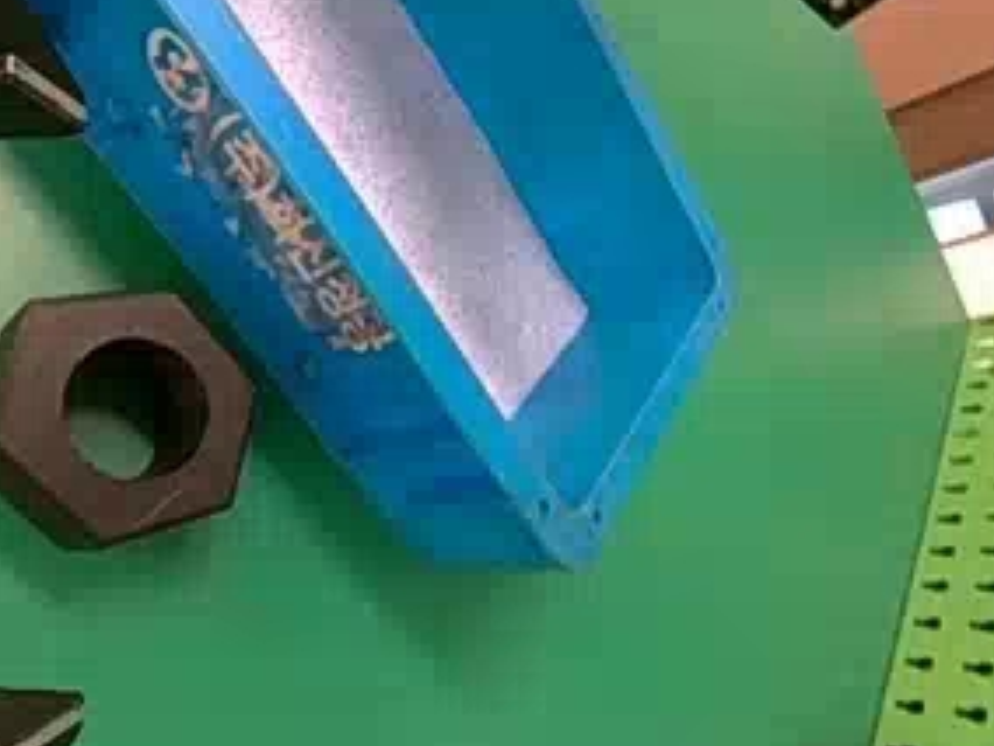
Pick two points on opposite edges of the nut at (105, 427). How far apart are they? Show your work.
True size ≈ 8.5 cm
Opposite edges: (105, 295), (105, 544)
Apparent size = 544 − 295 = 249 px
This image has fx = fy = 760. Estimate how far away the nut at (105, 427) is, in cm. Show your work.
Distance = focal length × true size ÷ apparent size = 760 × 8.5 ÷ 249 = 25.9 cm
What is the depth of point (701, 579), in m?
0.567
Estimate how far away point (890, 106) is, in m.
2.303
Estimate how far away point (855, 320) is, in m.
0.830
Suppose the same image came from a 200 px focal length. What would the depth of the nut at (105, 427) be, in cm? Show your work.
Distance = focal length × true size ÷ apparent size = 200 × 8.5 ÷ 249 = 6.8 cm
